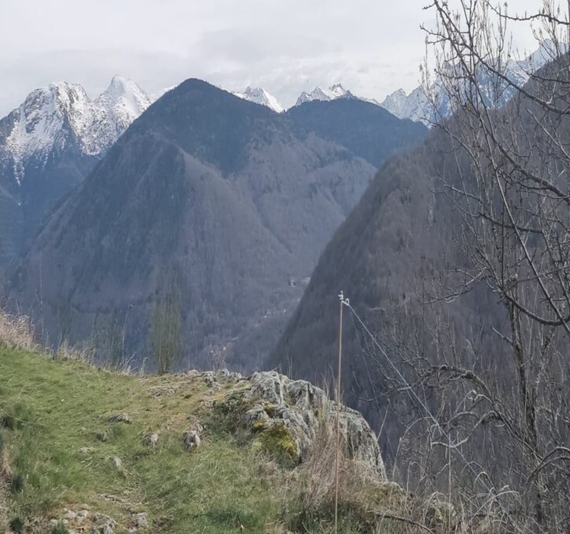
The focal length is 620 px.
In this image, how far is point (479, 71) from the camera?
3.51 meters

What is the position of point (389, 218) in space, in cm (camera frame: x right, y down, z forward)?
(1087, -519, 6648)

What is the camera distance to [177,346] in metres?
24.0

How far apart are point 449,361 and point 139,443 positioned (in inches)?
197

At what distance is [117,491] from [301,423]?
2.41 meters

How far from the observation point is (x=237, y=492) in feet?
19.8

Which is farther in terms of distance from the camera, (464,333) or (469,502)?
(464,333)

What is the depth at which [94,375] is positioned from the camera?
1035cm

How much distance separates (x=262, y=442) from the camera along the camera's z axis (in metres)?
7.17

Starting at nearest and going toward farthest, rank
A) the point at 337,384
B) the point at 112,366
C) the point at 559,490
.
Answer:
the point at 559,490, the point at 337,384, the point at 112,366

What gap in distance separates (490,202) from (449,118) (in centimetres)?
173

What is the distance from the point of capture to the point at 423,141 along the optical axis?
7578 centimetres

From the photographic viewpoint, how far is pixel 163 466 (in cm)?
681

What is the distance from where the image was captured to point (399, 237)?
213ft

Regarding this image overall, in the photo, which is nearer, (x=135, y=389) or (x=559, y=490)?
(x=559, y=490)

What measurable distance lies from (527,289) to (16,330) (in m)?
10.2

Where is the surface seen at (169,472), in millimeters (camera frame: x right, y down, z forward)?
(-1222, 2131, 6650)

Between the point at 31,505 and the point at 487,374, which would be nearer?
the point at 31,505

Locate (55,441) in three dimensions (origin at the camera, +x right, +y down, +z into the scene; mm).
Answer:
(-2602, 1968, 7074)

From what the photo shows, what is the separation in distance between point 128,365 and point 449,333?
20.1 feet

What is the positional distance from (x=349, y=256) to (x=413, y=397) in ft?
214

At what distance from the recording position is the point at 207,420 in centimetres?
788

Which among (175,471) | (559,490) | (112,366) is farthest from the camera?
(112,366)
